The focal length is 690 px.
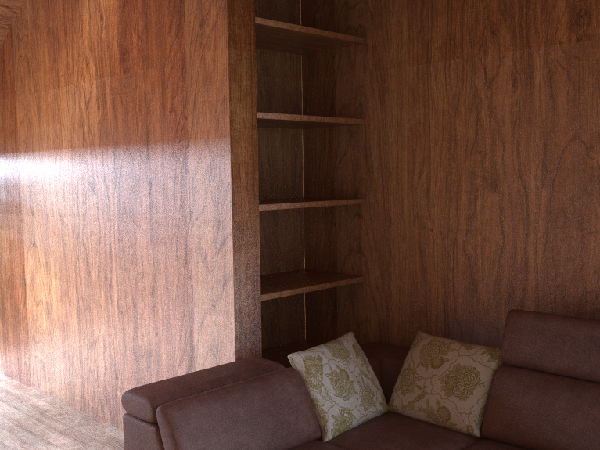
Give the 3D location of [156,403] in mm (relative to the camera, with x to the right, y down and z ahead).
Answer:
(-470, 585, 2253)

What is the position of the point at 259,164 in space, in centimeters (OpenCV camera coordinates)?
(-20, -30, 342)

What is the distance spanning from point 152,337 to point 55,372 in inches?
43.0

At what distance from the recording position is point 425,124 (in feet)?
10.2

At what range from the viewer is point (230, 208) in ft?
9.09

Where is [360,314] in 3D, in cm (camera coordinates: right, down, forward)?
(30, 44, 343)

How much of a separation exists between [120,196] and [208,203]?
2.23 ft

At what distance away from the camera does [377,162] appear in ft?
10.8

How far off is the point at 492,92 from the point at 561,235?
2.12 feet

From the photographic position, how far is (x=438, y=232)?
10.1ft

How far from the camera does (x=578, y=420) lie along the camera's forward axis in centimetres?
234

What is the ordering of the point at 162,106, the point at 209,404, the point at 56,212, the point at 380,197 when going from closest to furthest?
1. the point at 209,404
2. the point at 162,106
3. the point at 380,197
4. the point at 56,212

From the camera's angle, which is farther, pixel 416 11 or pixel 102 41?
pixel 102 41

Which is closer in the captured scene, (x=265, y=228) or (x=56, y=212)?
(x=265, y=228)

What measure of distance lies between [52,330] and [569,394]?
111 inches

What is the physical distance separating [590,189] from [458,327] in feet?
2.69

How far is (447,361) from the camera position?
271 centimetres

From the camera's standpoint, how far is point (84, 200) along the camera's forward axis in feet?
11.8

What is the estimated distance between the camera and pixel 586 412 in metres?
2.33

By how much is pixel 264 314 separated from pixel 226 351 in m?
0.66

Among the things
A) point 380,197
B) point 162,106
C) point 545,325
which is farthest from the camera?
point 380,197

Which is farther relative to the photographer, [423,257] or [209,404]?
[423,257]

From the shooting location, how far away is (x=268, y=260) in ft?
11.5
